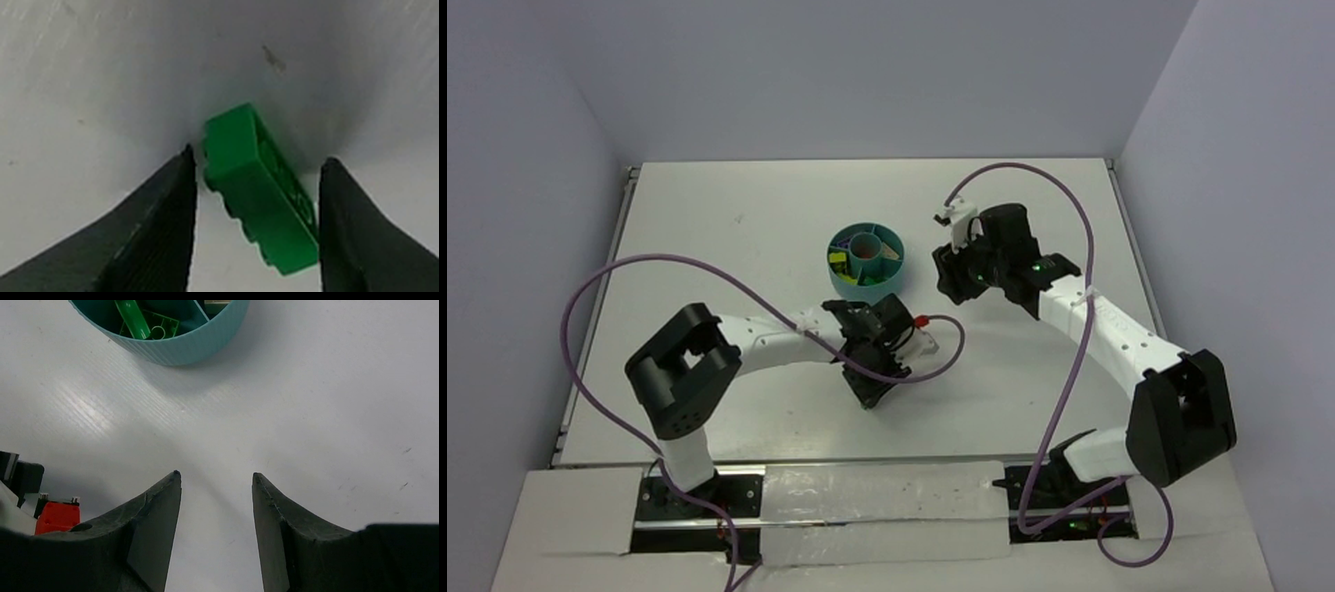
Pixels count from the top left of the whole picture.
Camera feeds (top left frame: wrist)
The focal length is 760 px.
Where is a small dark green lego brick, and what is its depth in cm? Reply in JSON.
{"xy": [260, 188], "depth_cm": 13.8}
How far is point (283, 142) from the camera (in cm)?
14.9
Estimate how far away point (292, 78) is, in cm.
14.0
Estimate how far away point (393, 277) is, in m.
0.087
